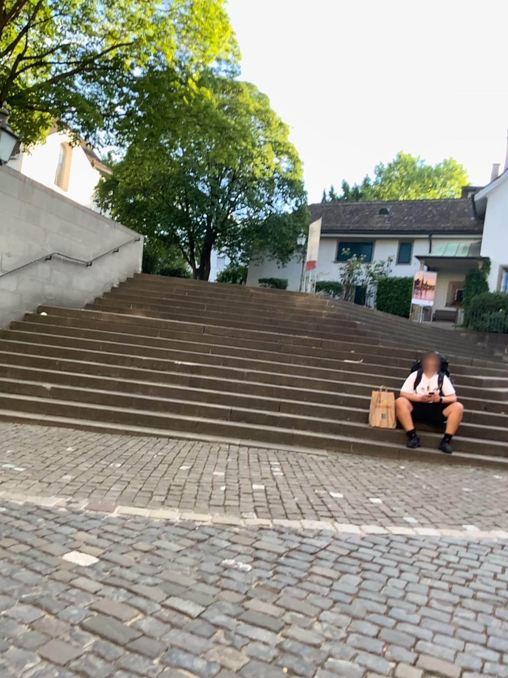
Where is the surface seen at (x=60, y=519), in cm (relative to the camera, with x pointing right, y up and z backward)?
(-121, -118, -351)

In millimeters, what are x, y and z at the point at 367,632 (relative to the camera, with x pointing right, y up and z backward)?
(504, -1324, -2457)

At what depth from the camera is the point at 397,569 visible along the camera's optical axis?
3229mm

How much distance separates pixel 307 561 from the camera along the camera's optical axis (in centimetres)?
323

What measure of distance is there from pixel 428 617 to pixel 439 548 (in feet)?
3.43

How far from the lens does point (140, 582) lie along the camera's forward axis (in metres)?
2.75

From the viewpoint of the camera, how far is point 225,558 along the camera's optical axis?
3.17 m

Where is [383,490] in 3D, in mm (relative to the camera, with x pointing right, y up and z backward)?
(1140, -1381, -4879)

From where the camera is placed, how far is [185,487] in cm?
445

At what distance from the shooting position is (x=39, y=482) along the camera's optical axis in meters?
4.22

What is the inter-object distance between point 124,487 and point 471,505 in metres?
2.83

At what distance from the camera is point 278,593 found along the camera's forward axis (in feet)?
9.10

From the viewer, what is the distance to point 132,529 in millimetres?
3473

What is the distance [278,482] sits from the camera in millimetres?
4836
